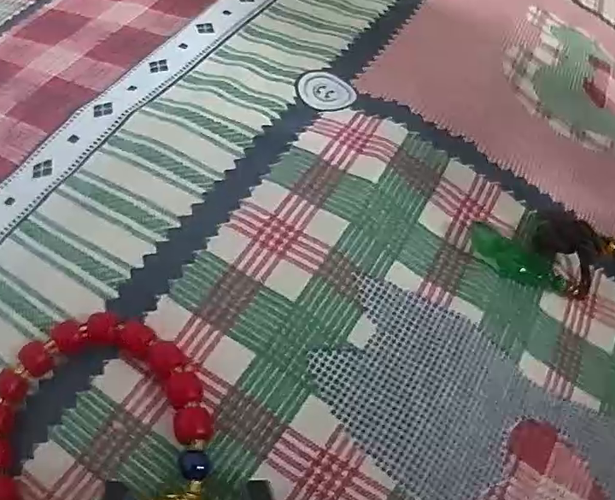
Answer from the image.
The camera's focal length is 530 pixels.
The estimated depth of point (389, 395) from the camera is 5 in.
Between point (512, 316) and point (516, 94), the object deeper in the scene is point (516, 94).
Ranking point (228, 485) and point (97, 298) by depth, the farther comes out as point (97, 298).
The estimated depth of point (571, 27) from the camera is 11 in.
The straight-line distance between point (516, 94) and point (97, 298) is 8 in.
Looking through the camera, point (499, 344) is about 6 in away.
A straight line from point (571, 27) to point (512, 316) would be 9 in long.
